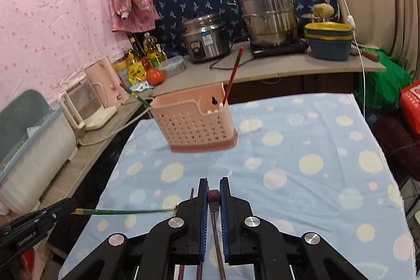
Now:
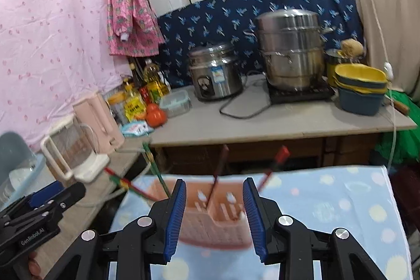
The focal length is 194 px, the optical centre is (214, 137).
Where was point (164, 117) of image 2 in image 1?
[162, 76]
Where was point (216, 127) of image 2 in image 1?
[206, 77]
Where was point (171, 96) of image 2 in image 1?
[168, 61]
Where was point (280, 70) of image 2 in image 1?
[258, 28]
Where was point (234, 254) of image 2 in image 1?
[220, 152]
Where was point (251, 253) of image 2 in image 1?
[234, 149]
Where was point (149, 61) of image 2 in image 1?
[148, 34]
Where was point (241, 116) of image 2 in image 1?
[228, 68]
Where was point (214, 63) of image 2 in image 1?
[203, 29]
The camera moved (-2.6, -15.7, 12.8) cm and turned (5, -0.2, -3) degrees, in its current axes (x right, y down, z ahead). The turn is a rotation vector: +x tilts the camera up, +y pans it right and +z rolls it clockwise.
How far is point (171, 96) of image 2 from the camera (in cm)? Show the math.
In image 1: (168, 61)
Lens distortion: too large to triangulate
Estimated depth ≈ 96.7 cm
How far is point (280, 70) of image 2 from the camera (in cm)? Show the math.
In image 1: (258, 28)
Lens distortion: too large to triangulate
Estimated depth ≈ 69.0 cm
